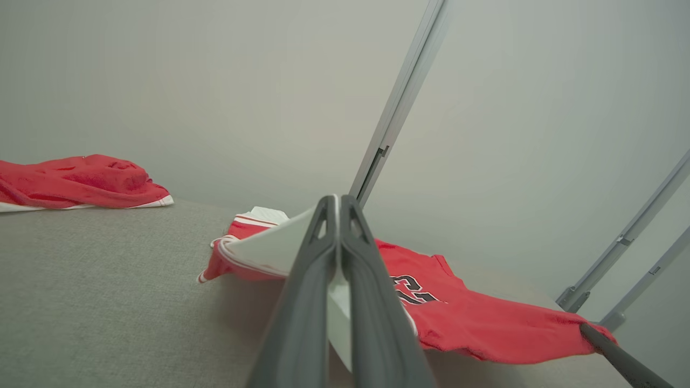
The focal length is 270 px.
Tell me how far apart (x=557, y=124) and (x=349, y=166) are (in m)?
0.638

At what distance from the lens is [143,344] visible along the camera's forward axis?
222 millimetres

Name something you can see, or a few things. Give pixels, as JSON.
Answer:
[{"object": "white fabric", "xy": [269, 248]}]

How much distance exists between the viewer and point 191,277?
0.301 meters

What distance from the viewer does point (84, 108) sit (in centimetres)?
60.6

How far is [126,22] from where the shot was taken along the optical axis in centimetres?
55.1

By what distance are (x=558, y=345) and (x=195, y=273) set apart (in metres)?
0.422

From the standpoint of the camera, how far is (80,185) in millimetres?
338

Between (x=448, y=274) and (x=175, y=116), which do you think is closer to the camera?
(x=448, y=274)

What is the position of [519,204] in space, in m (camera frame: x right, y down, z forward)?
(0.593, 0.061, 0.877)

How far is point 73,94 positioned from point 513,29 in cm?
109.2

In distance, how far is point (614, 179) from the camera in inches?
34.23

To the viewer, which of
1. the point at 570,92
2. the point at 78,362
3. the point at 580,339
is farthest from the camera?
the point at 570,92

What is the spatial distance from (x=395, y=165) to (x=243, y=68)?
0.476 meters

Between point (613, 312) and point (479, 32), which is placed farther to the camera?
point (613, 312)

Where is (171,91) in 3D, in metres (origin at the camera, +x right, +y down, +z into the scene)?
(-0.414, -0.229, 0.619)

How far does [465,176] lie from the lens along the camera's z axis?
81.5 centimetres

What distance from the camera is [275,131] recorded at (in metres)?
0.690
